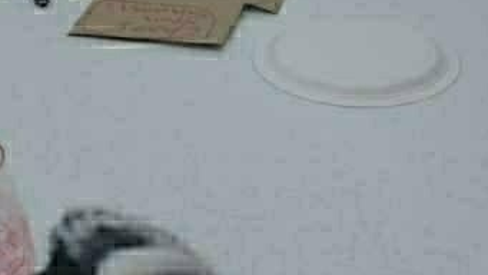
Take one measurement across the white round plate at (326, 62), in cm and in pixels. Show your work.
True size ≈ 20.9 cm
Opposite edges: (255, 62), (458, 62)
Apparent size = 458 − 255 = 203 px
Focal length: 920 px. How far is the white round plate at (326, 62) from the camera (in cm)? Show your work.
Distance = focal length × true size ÷ apparent size = 920 × 20.9 ÷ 203 = 94.7 cm
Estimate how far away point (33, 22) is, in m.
1.08
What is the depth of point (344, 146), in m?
0.83
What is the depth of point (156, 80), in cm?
94.5
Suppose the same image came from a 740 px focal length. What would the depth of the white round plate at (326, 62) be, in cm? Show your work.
Distance = focal length × true size ÷ apparent size = 740 × 20.9 ÷ 203 = 76.2 cm
